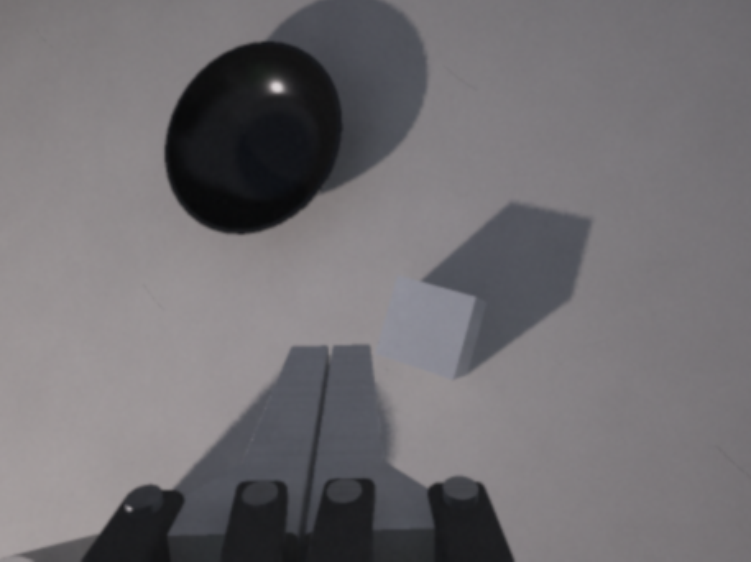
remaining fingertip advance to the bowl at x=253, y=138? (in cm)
25.4 centimeters

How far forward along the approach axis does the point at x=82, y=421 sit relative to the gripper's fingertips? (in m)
0.218 meters

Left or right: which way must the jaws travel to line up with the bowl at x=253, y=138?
left

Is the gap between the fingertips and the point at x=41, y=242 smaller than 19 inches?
yes

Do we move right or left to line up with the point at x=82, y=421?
left

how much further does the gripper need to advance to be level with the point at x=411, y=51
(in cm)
24.5 centimeters

